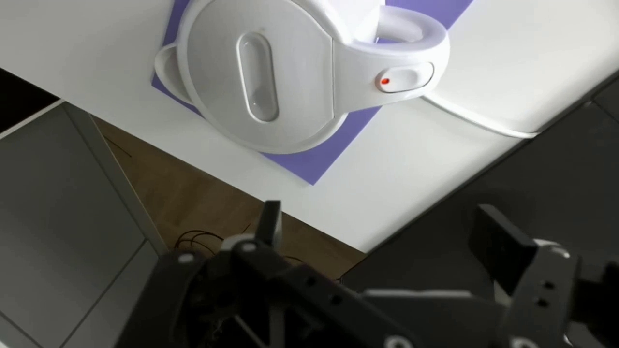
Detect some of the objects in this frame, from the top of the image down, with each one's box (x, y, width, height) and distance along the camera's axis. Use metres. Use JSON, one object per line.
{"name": "purple mat", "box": [152, 0, 321, 185], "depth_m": 0.495}
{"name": "white electric kettle", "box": [155, 0, 294, 153], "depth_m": 0.229}
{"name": "white power cord", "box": [422, 93, 118, 46], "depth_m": 0.399}
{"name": "gray cabinet", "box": [0, 103, 165, 245], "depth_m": 1.453}

